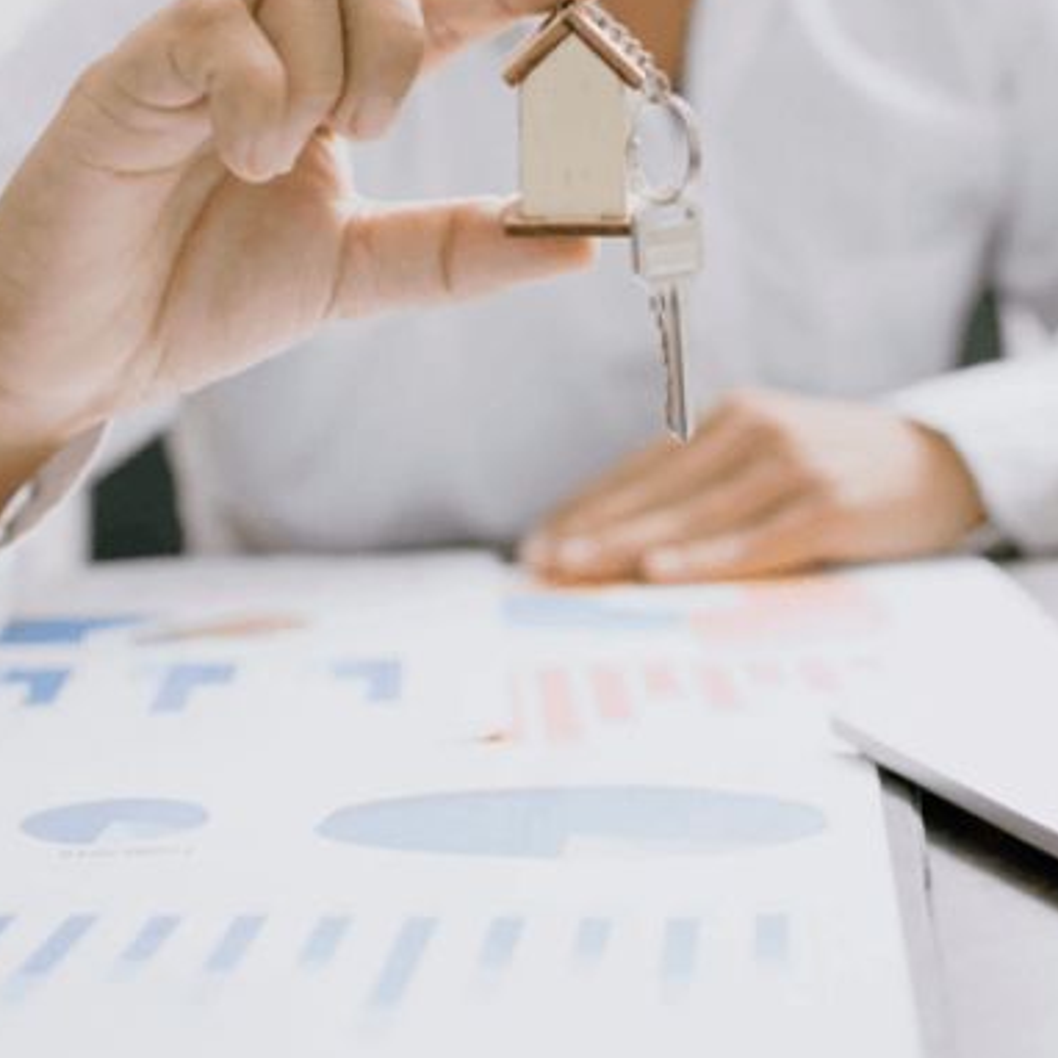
viewer distance to the wooden house keychain: 0.726 metres
the wooden house keychain max extent: 0.102 metres
